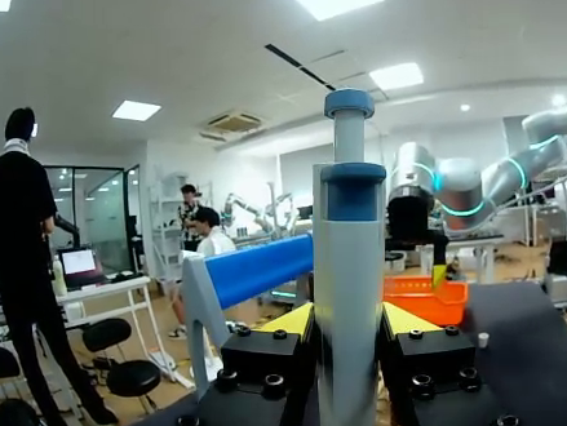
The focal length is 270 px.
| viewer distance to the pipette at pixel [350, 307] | 8.0 cm |
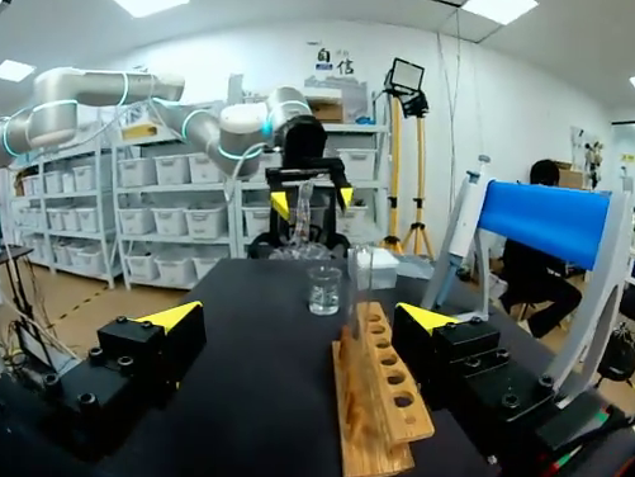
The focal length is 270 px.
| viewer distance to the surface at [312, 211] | 179.8 cm |
